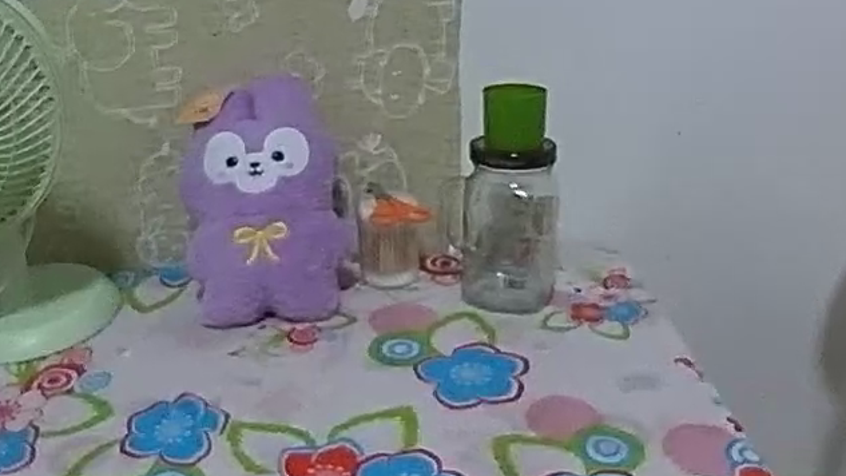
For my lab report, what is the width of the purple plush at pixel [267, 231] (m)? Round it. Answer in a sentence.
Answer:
I'd say 0.12m.
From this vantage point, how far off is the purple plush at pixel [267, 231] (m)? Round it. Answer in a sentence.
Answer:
It's 0.66m away.
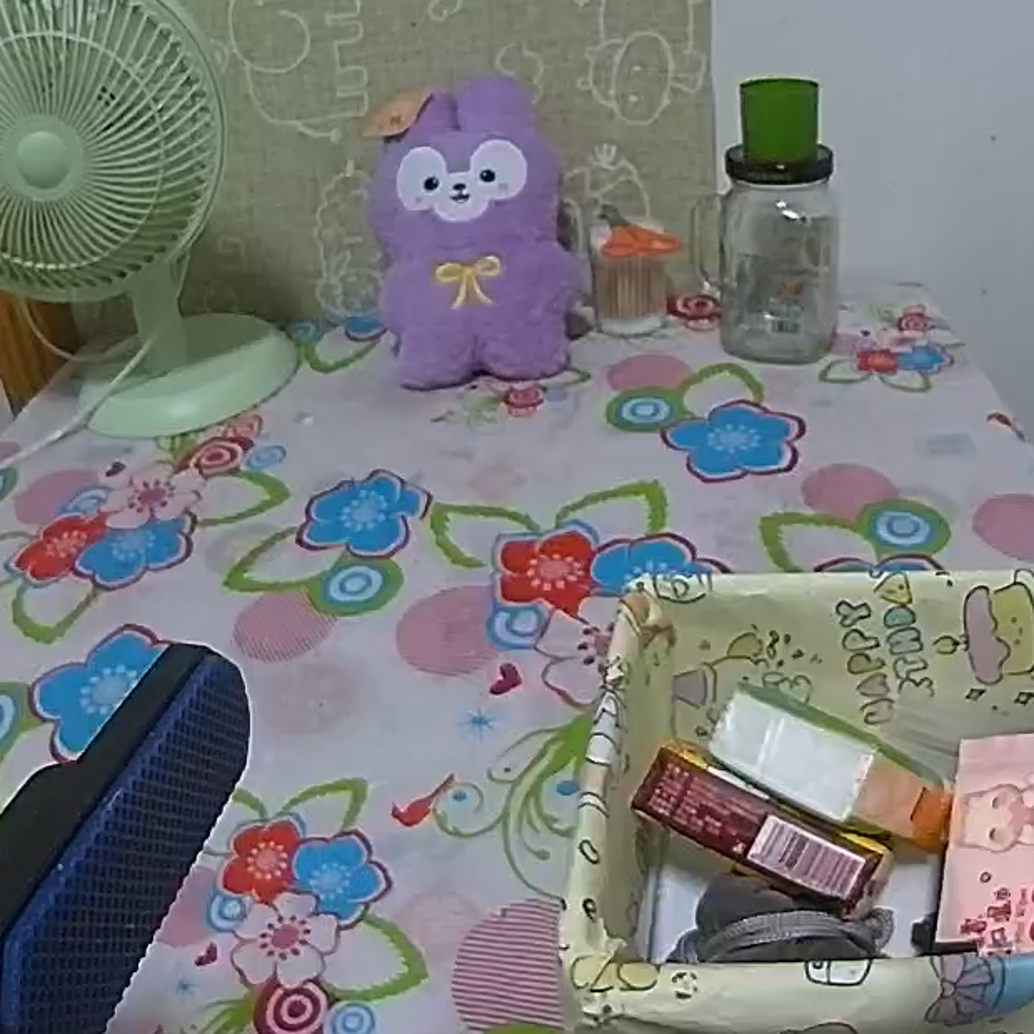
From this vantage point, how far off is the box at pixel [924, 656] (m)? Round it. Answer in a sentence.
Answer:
It's 0.34m away.
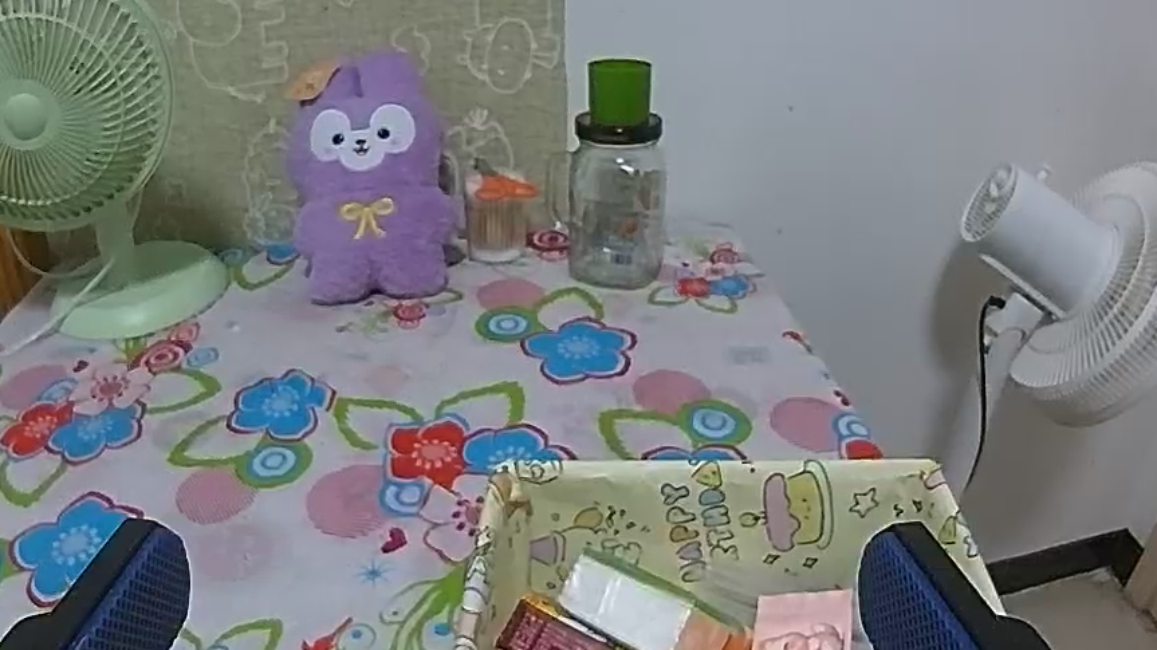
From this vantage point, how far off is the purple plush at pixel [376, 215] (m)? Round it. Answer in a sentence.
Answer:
It's 0.66m away.
